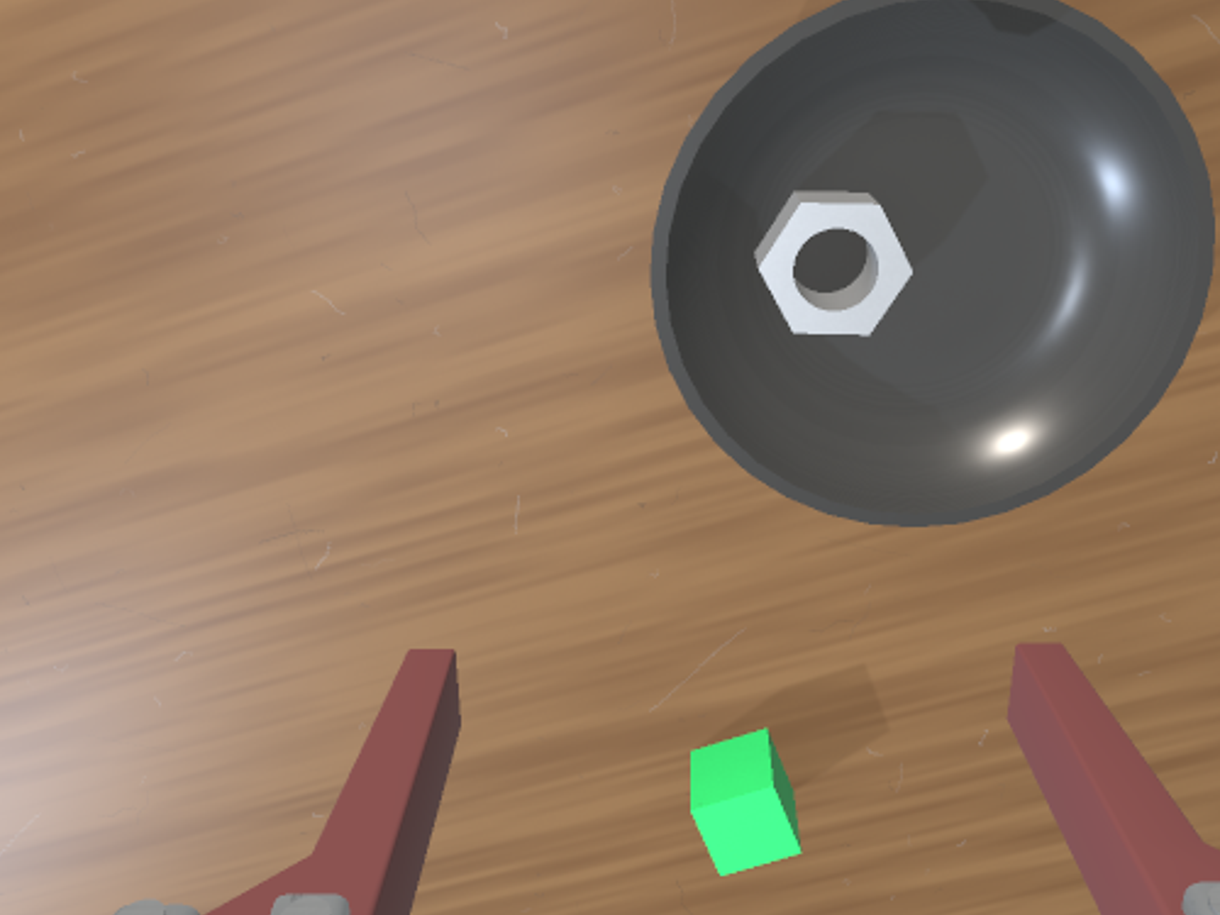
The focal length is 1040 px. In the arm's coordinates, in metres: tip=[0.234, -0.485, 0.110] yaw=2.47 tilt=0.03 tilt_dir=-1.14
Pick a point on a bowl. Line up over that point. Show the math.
Bowl: at (994, 225)
Spot straight below the gripper: (719, 426)
Offset right in the picture: about 0.054 m
Offset up in the picture: about 0.046 m
Picture right, in the arm's axes = (cos(yaw), sin(yaw)) = (cos(2.47), sin(2.47)) = (-0.783, 0.622)
Picture up, in the arm's axes = (-sin(yaw), cos(yaw)) = (-0.622, -0.783)
Move = offset right * picture right + offset up * picture up = 0.054 * (-0.783, 0.622) + 0.046 * (-0.622, -0.783) = (-0.071, -0.002) m
Target = tip + move = (0.234, -0.485) + (-0.071, -0.002) = (0.163, -0.487) m
Length of the move = sqrt((-0.071)^2 + (-0.002)^2) = 0.071 m
Lined up before moving (within 0.02 m)? 0.071 >= 0.02, so no
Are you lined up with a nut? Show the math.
Nut: at (852, 298)
Spot straight below the gripper: (719, 426)
Offset right in the picture: about 0.025 m
Offset up in the picture: about 0.033 m
Picture right, in the arm's axes = (cos(yaw), sin(yaw)) = (cos(2.47), sin(2.47)) = (-0.783, 0.622)
Picture up, in the arm's axes = (-sin(yaw), cos(yaw)) = (-0.622, -0.783)
Move = offset right * picture right + offset up * picture up = 0.025 * (-0.783, 0.622) + 0.033 * (-0.622, -0.783) = (-0.040, -0.010) m
Target = tip + move = (0.234, -0.485) + (-0.040, -0.010) = (0.194, -0.495) m
Length of the move = sqrt((-0.040)^2 + (-0.010)^2) = 0.041 m
Lined up (within 0.02 m)? 0.041 >= 0.02, so no
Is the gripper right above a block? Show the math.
Block: at (742, 803)
Spot straight below the gripper: (719, 426)
Offset right in the picture: about 0.005 m
Offset up in the picture: about -0.084 m
Picture right, in the arm's axes = (cos(yaw), sin(yaw)) = (cos(2.47), sin(2.47)) = (-0.783, 0.622)
Picture up, in the arm's axes = (-sin(yaw), cos(yaw)) = (-0.622, -0.783)
Move = offset right * picture right + offset up * picture up = 0.005 * (-0.783, 0.622) + (-0.084) * (-0.622, -0.783) = (0.048, 0.069) m
Target = tip + move = (0.234, -0.485) + (0.048, 0.069) = (0.282, -0.416) m
Length of the move = sqrt(0.048^2 + 0.069^2) = 0.084 m
Lined up (within 0.02 m)? 0.084 >= 0.02, so no
